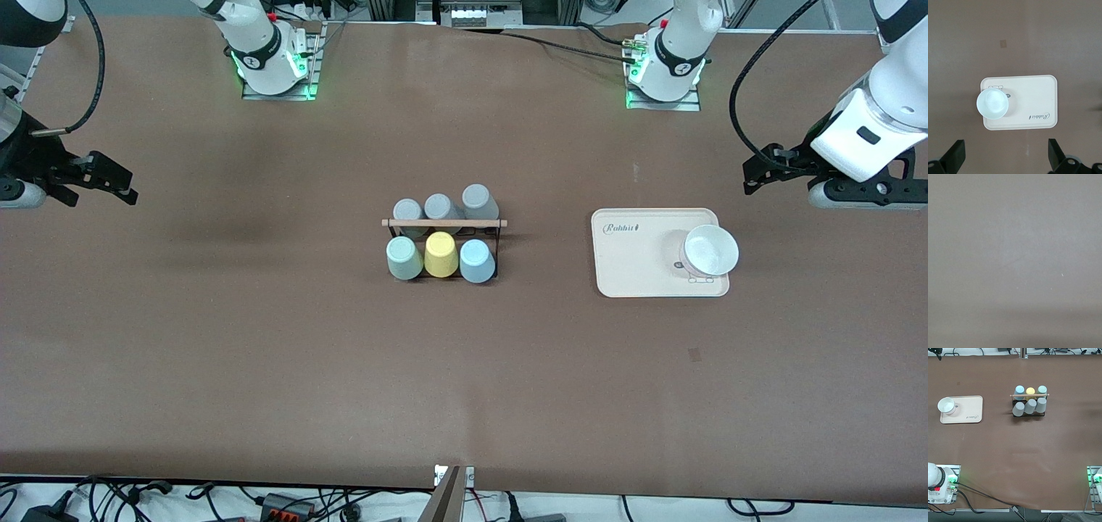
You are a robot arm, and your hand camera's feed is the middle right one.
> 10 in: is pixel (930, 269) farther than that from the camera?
yes
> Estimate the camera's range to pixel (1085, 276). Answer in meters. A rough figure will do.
About 0.53 m from the camera.
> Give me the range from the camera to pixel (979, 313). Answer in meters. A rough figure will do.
Its depth is about 0.56 m.
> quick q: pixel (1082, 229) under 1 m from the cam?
yes
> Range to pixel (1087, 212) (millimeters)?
Its depth is about 531 mm.
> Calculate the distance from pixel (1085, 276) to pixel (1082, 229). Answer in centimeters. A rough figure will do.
Best guess: 10 cm.
